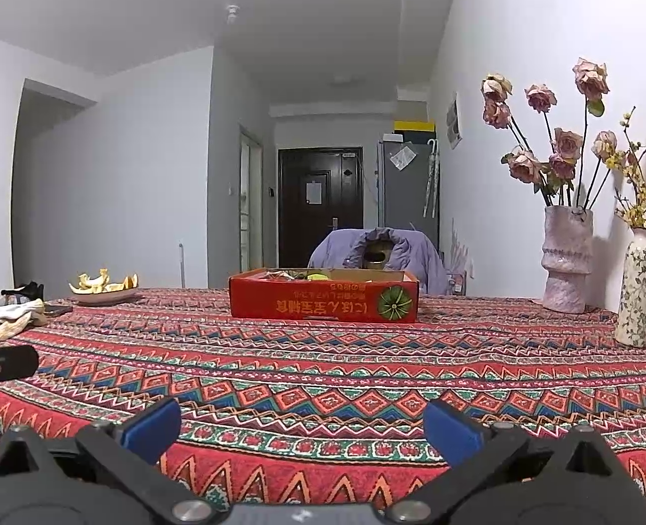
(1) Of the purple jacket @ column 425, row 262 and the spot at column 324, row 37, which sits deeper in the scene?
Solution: the spot at column 324, row 37
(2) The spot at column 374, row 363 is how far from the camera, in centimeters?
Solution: 40.9 centimeters
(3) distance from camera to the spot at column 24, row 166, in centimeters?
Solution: 328.1 centimeters
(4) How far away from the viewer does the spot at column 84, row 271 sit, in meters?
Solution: 3.249 meters
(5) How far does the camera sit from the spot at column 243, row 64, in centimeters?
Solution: 345.8 centimeters
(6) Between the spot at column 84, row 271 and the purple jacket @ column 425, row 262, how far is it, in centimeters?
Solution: 334.0 centimeters
